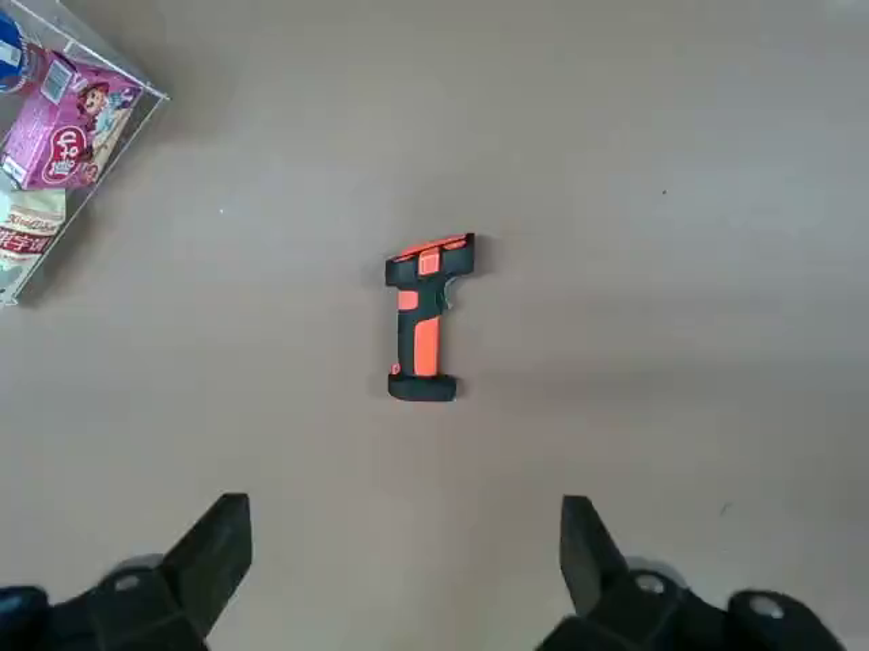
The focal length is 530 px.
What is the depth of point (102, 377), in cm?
64.4
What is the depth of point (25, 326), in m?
0.637
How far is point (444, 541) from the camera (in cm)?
65.8
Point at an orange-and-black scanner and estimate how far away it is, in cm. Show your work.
Pixel: (421, 270)
Edges: (430, 242), (430, 400)
Size in the image = 400 - 242 = 158 px
Actual size ≈ 17.8 cm
Depth = focal length · actual size / size in the image = 530 · 17.8 / 158 = 59.7 cm
